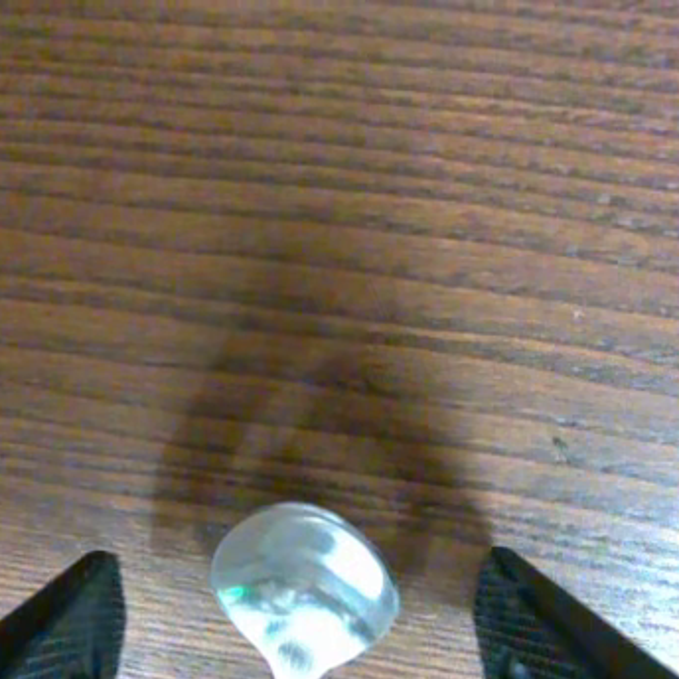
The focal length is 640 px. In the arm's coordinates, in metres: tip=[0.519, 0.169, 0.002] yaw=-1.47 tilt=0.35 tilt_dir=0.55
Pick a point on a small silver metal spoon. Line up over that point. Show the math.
Small silver metal spoon: pixel (302, 579)
Spot straight below the gripper: (297, 583)
Gap right in the picture ≈ 0.002 m
Gap up in the picture ≈ 0.005 m
Picture right, in the arm's axes = (cos(yaw), sin(yaw)) = (cos(-1.47), sin(-1.47)) = (0.101, -0.995)
Picture up, in the arm's axes = (-sin(yaw), cos(yaw)) = (0.995, 0.101)
Move = gap right × picture right + gap up × picture up = 0.002 × (0.101, -0.995) + 0.005 × (0.995, 0.101) = (0.005, -0.001) m
Goal = tip + move = (0.519, 0.169) + (0.005, -0.001) = (0.524, 0.168) m
Distance to move = √(0.005² + (-0.001)²) = 0.005 m
Lined up before the move (within 0.02 m)? 0.005 < 0.02, so yes
